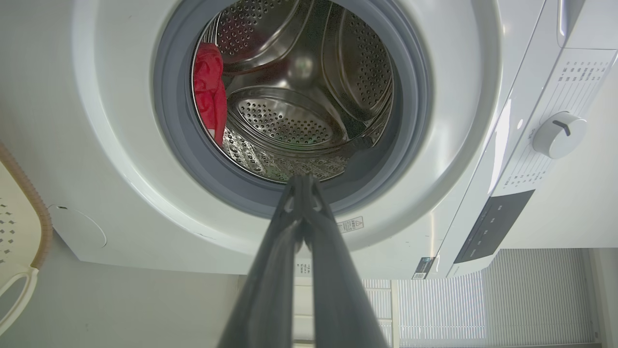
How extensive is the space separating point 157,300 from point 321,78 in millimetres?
872

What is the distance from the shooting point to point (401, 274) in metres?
0.438

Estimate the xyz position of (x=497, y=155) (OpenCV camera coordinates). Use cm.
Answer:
(25.0, -1.6, 30.7)

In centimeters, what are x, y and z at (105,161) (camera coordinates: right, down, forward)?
(-28.5, -1.0, 33.2)

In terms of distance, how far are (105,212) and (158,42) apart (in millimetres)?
303

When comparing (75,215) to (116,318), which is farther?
(116,318)

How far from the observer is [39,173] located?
35.5 cm

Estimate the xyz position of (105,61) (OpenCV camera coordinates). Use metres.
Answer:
(-0.242, -0.129, 0.277)

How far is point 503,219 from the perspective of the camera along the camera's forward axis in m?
0.377

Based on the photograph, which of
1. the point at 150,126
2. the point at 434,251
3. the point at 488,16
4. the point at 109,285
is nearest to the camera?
the point at 488,16

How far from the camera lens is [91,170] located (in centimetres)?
34.3

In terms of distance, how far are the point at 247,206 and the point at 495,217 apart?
39.7 cm

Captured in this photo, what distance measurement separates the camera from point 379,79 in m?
0.613

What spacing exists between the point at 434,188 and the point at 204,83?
0.400 metres

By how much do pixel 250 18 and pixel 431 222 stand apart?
0.602 metres

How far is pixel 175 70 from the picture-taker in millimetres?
284

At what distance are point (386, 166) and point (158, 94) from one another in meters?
0.313

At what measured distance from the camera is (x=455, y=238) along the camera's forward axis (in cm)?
39.0

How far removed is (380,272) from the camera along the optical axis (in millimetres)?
438

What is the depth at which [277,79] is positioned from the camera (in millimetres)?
649

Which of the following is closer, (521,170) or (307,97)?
(521,170)

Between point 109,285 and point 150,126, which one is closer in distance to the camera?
point 150,126

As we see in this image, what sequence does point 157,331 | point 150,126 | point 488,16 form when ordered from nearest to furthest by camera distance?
point 488,16 < point 150,126 < point 157,331
